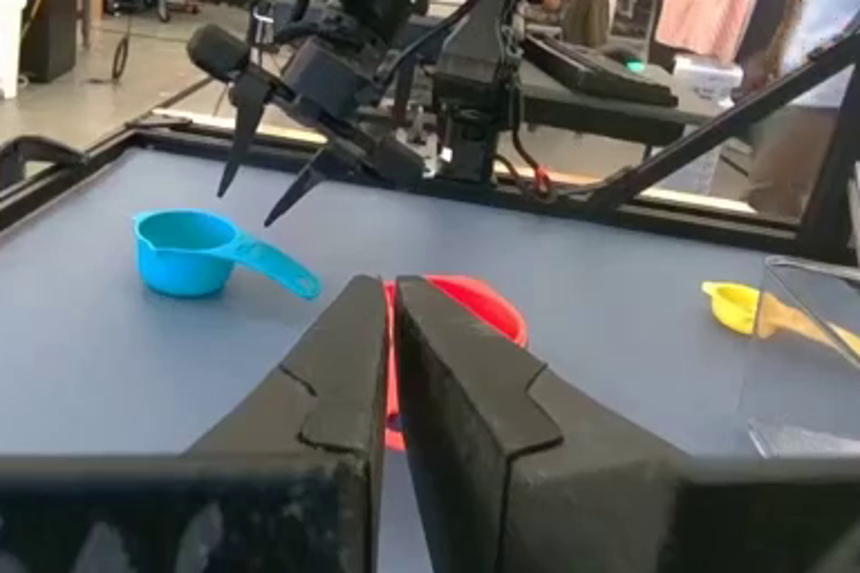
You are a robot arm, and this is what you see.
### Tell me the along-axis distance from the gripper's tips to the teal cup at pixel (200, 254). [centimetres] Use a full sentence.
Along the gripper's pointing direction, the teal cup at pixel (200, 254) lies ahead of the fingertips by 34.3 centimetres.

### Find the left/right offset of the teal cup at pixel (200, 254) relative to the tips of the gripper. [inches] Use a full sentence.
Lining my fingers up with the teal cup at pixel (200, 254) takes a sideways move of 3.7 inches to the left.

